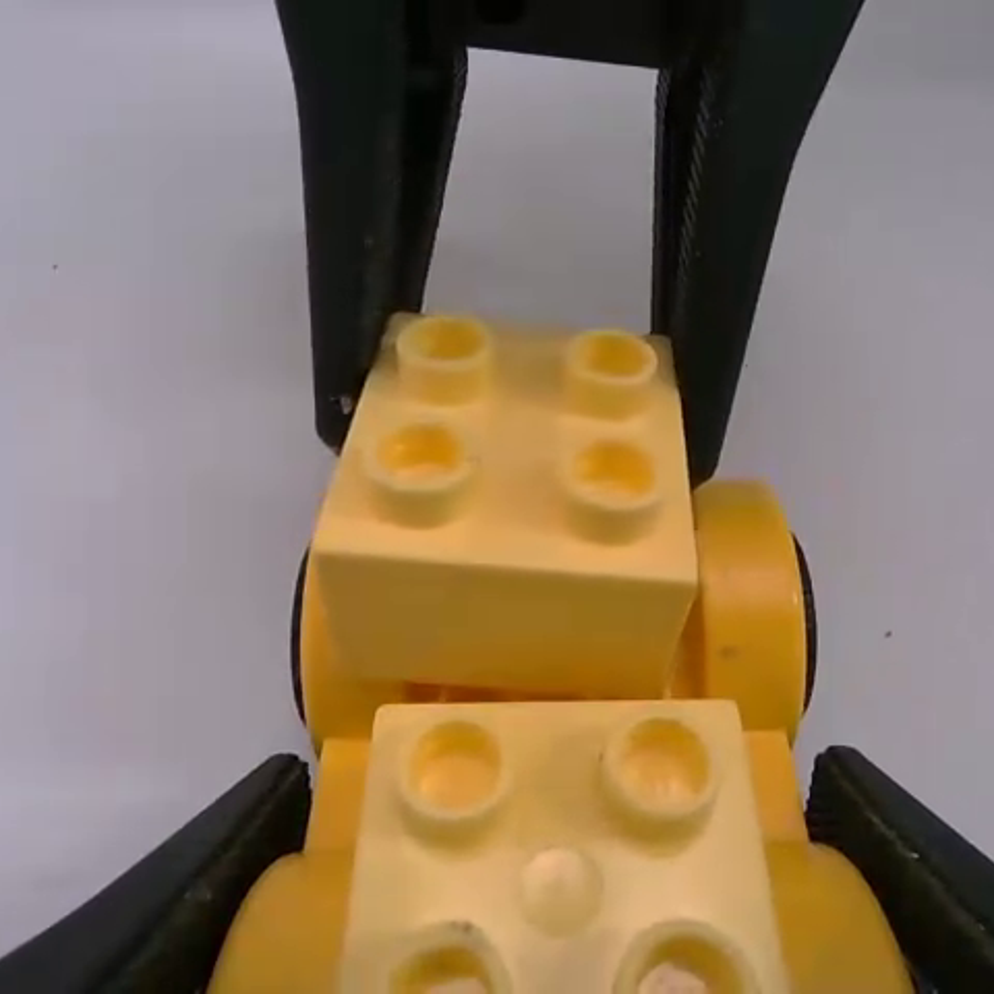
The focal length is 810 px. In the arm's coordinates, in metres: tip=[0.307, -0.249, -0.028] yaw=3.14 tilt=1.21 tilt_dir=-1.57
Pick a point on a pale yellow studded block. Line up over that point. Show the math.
Pale yellow studded block: at (558, 899)
Spot straight below the gripper: (568, 798)
Gap right in the image ≈ -0.001 m
Gap up in the image ≈ -0.022 m
Image right, in the arm's axes = (cos(yaw), sin(yaw)) = (cos(3.14), sin(3.14)) = (-1.000, 0.002)
Image up, in the arm's axes = (-sin(yaw), cos(yaw)) = (-0.002, -1.000)
Move = gap right × image right + gap up × image up = -0.001 × (-1.000, 0.002) + (-0.022) × (-0.002, -1.000) = (0.001, 0.022) m
Goal = tip + move = (0.307, -0.249) + (0.001, 0.022) = (0.308, -0.227) m
Length of the move = √(0.001² + 0.022²) = 0.022 m
Lined up before the move (within 0.02 m)? 0.022 ≥ 0.02, so no
